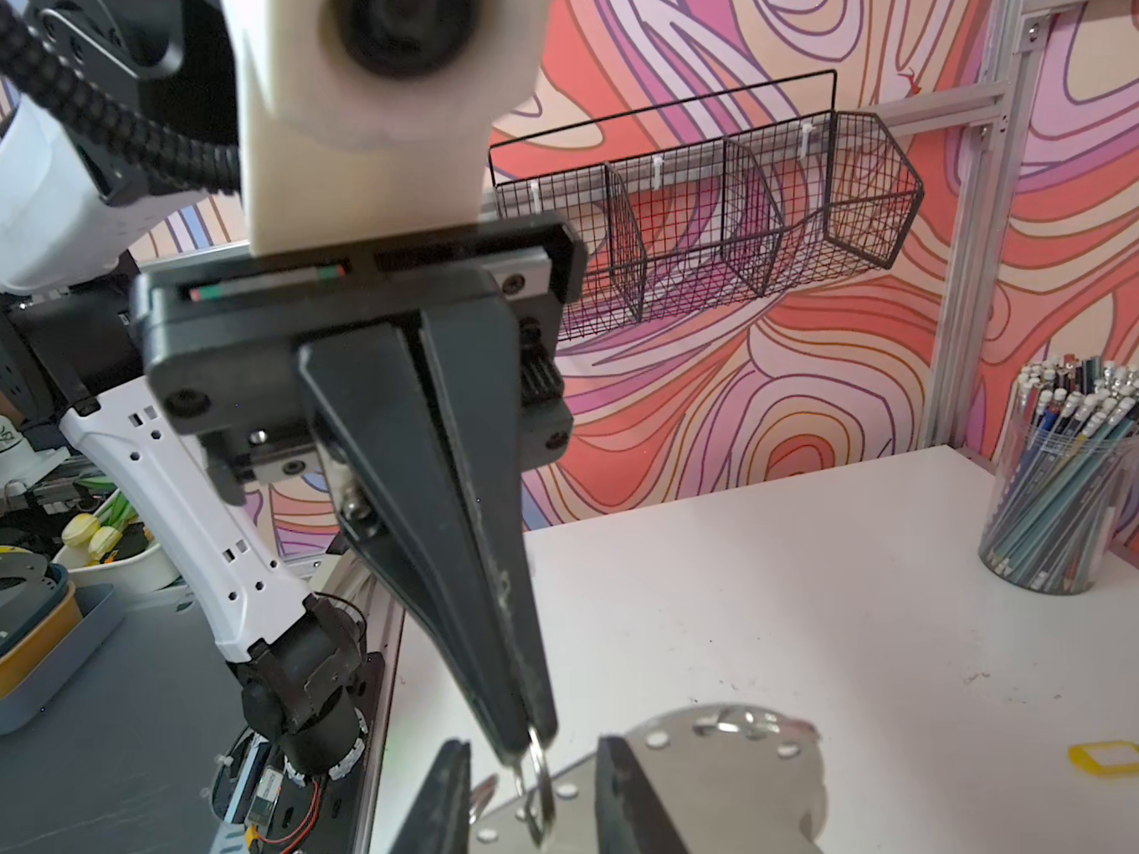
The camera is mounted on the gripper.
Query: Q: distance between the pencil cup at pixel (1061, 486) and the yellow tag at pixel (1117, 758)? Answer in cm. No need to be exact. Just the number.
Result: 19
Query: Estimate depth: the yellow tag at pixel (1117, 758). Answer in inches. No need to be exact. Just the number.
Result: 15
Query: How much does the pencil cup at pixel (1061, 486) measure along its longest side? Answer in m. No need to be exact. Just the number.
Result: 0.14
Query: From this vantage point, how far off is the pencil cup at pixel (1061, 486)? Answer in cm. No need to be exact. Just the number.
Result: 47
